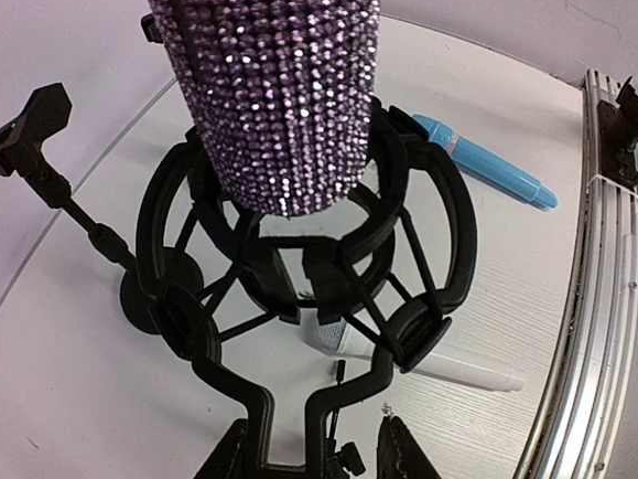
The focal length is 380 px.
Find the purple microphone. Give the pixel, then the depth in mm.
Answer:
[273, 84], 57 mm

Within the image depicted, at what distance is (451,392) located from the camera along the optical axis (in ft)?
1.184

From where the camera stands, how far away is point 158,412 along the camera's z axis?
0.361m

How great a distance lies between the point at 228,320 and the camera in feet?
1.340

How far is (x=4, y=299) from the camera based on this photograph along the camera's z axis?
1.400 feet

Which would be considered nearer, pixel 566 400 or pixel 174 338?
pixel 174 338

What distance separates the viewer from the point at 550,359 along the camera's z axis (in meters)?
0.368

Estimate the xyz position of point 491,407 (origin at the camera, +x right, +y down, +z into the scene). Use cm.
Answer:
(18.8, 18.2, 34.9)

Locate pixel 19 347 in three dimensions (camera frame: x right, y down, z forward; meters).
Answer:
(-0.419, 0.149, 0.393)

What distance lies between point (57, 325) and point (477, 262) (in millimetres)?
549

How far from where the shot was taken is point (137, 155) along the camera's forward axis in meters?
0.532

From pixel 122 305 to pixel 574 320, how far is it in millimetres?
553

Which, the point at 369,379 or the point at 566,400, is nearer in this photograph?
the point at 369,379

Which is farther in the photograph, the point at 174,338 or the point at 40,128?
the point at 40,128

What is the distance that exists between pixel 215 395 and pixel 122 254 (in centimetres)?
17.7

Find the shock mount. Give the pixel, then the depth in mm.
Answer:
(426, 205), 467 mm

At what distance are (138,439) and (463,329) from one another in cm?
38.7

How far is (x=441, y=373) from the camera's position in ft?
1.168

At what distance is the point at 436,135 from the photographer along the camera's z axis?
47.4cm
